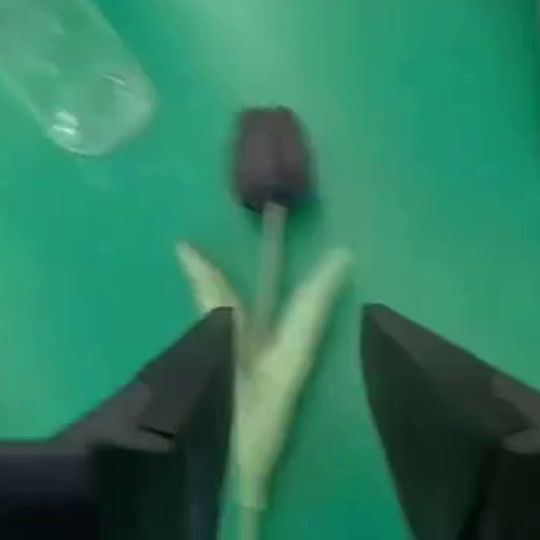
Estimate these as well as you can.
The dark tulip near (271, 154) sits 11.9 cm from the gripper's fingertips.
